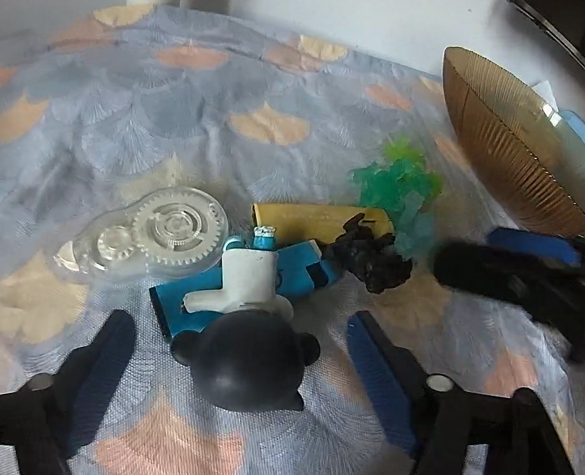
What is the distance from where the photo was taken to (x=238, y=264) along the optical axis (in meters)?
0.124

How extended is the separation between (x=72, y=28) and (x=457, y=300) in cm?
35.1

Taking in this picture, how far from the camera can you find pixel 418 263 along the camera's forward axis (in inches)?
7.41

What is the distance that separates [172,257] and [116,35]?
207 millimetres

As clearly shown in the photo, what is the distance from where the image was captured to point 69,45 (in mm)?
197

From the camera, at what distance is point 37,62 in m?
0.187

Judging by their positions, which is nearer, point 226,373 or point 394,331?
point 226,373

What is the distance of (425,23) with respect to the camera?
1.110ft

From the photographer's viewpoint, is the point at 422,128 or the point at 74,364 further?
the point at 422,128

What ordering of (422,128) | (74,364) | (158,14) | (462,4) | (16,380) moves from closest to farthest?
1. (74,364)
2. (16,380)
3. (158,14)
4. (422,128)
5. (462,4)

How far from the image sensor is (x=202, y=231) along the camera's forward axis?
0.148 m

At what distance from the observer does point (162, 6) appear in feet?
0.686

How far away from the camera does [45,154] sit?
15.2 centimetres

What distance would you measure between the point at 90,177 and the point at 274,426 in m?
0.156

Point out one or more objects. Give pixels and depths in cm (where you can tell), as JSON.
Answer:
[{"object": "yellow bar", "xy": [312, 219], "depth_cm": 17.1}, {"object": "clear gear-shaped case", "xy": [155, 237]}, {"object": "black spiky toy", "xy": [373, 254], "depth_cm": 15.8}, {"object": "green tuft", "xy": [399, 184], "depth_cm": 19.9}, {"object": "patterned cloth", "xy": [24, 166], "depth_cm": 14.6}, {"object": "blue block", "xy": [199, 325]}]

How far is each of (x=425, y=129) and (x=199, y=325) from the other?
0.267 metres

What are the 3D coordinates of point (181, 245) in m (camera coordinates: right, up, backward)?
(-0.048, -0.004, -0.140)

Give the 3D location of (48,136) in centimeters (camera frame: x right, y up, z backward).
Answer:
(-14.7, 6.2, -15.8)
